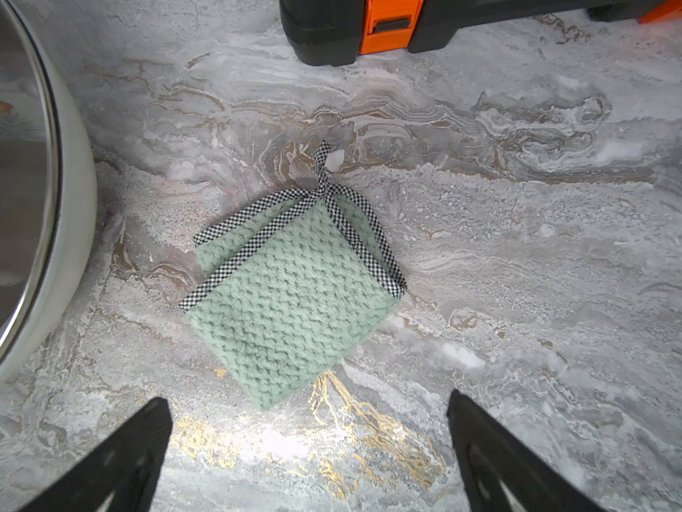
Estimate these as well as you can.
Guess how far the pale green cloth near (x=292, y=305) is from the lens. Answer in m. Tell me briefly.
0.216 m or so.

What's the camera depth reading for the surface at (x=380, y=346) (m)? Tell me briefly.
I'd estimate 0.232 m.

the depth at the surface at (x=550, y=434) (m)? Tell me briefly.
0.236 m or so.

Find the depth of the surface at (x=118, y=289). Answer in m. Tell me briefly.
Estimated at 0.222 m.

